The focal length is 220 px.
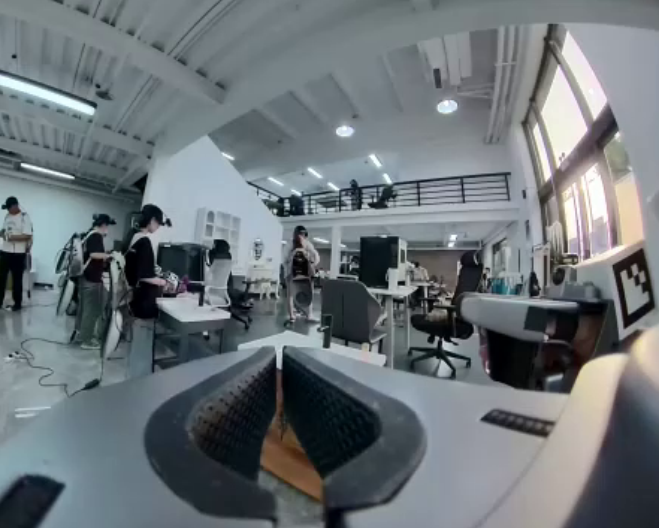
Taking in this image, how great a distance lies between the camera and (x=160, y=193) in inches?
101.09

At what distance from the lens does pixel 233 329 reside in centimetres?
273.5

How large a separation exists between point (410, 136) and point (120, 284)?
778.6 centimetres

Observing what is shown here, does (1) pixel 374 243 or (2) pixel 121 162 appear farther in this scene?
(2) pixel 121 162

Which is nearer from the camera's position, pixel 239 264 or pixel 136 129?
pixel 136 129

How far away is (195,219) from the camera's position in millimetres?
3706

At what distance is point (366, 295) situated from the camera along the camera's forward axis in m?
1.48

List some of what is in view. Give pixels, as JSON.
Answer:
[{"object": "cabinet", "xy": [289, 459]}]

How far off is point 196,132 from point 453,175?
21.900 ft

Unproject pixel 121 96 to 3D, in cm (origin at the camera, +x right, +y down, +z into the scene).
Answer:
(-223.0, -186.5, 140.7)

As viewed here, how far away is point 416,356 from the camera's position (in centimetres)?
243.5

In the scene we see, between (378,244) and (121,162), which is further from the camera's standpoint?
(121,162)

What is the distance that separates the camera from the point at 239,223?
15.913 feet

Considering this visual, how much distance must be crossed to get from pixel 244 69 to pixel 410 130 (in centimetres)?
633.5

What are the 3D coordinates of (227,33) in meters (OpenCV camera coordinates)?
(-0.671, -1.751, 1.074)

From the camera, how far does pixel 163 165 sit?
250.4 centimetres

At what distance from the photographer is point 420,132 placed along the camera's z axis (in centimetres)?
624.9

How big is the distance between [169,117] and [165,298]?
2266 mm
